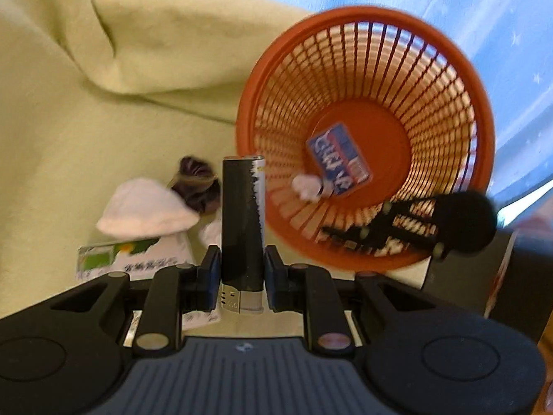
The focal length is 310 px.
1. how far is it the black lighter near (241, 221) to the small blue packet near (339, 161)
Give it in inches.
11.0 in
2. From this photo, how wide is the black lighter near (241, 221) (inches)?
0.7 in
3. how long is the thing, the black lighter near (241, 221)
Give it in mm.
70 mm
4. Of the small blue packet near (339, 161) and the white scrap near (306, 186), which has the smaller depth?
the white scrap
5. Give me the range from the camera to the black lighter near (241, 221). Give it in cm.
13.3 cm
